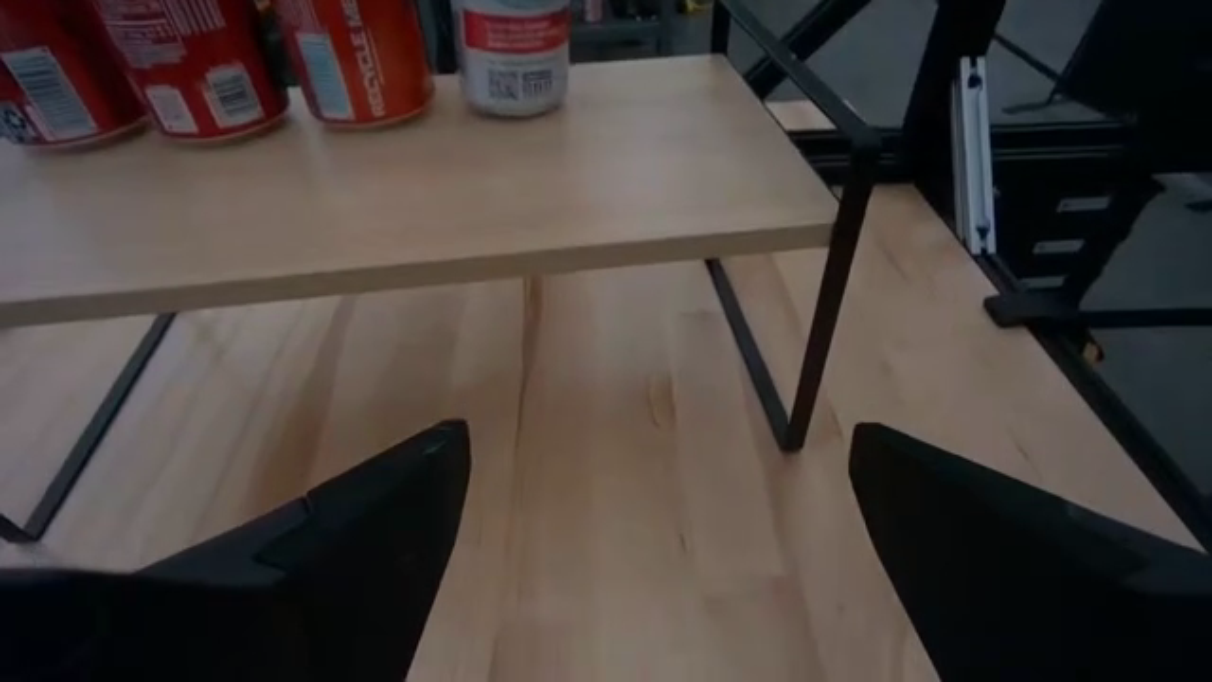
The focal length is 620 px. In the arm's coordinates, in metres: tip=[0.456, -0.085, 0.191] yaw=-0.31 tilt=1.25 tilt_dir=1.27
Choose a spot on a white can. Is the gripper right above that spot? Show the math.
White can: at (516, 31)
Spot straight below the gripper: below the image
Offset right in the image: about -0.056 m
Offset up in the image: about 0.243 m
Image right, in the arm's axes = (cos(yaw), sin(yaw)) = (cos(-0.31), sin(-0.31)) = (0.952, -0.305)
Image up, in the arm's axes = (-sin(yaw), cos(yaw)) = (0.305, 0.952)
Move = offset right * image right + offset up * image up = -0.056 * (0.952, -0.305) + 0.243 * (0.305, 0.952) = (0.021, 0.248) m
Target = tip + move = (0.456, -0.085) + (0.021, 0.248) = (0.477, 0.163) m
Distance to move = sqrt(0.021^2 + 0.248^2) = 0.249 m
Lined up (within 0.02 m)? 0.249 >= 0.02, so no
